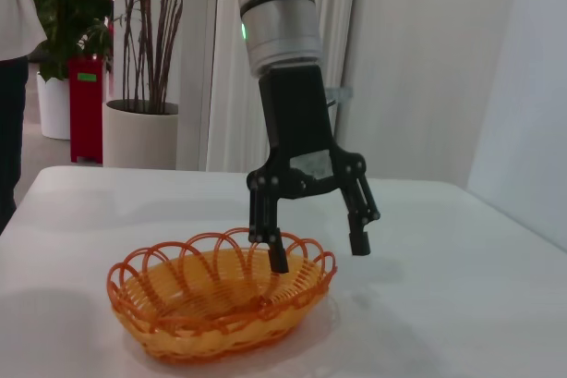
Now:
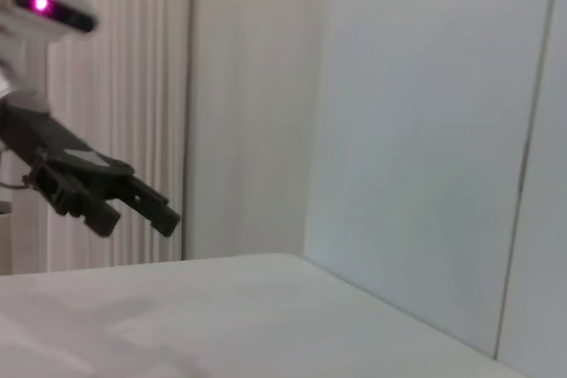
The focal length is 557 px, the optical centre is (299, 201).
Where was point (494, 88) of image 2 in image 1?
out of view
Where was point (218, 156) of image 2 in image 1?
[379, 74]
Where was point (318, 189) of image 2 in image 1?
[493, 116]
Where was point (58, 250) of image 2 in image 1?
[217, 154]
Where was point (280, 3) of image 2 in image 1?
out of view
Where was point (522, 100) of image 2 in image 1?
out of view
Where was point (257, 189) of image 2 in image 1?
[417, 113]
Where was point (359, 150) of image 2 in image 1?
[555, 74]
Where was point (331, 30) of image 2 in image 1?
out of view
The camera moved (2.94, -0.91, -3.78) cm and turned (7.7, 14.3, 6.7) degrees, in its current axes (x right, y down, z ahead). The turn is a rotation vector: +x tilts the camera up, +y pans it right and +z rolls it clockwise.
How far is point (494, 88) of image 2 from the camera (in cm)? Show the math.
In image 1: out of view, so can't triangulate
Estimated depth ≈ 59.4 cm
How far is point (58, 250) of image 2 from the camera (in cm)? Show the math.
In image 1: (217, 154)
Lens distortion: small
With the camera's turn undone = (217, 154) rotated by (-7.7, -14.3, -6.7) degrees = (66, 248)
Shift in x = 66 - 58 = 8 px, too small to triangulate
Estimated depth ≈ 164.6 cm
